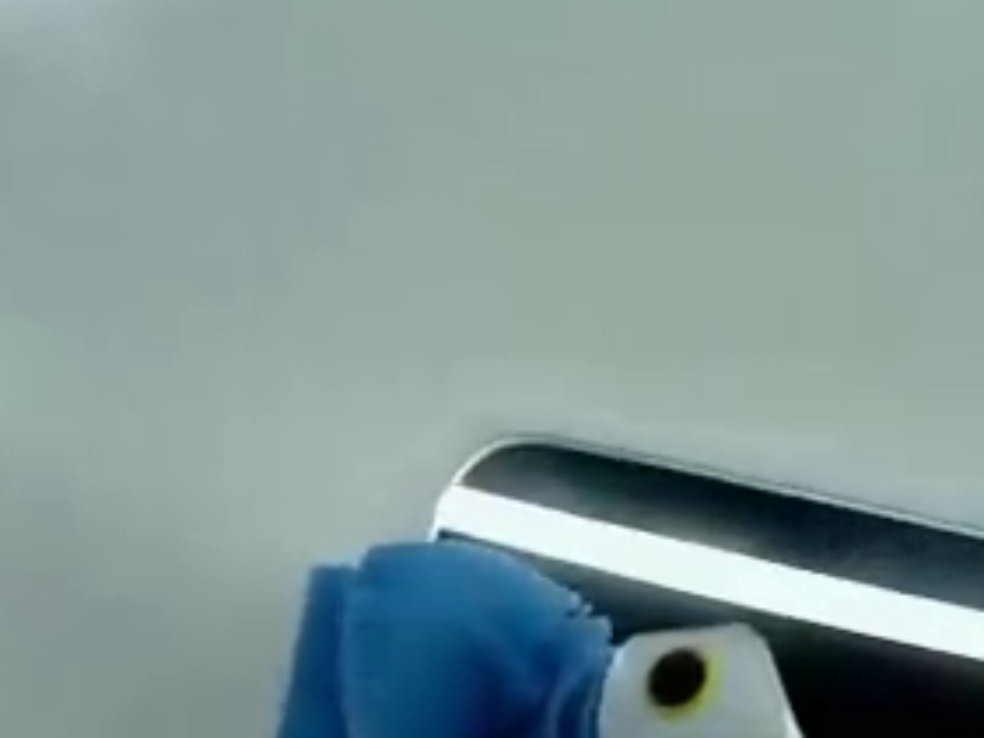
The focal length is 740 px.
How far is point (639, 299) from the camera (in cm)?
15.2
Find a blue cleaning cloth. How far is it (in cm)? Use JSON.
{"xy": [446, 662], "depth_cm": 10.6}
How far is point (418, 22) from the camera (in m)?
0.206
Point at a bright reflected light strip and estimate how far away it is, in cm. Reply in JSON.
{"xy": [765, 585], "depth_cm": 12.0}
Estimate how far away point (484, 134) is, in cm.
18.2
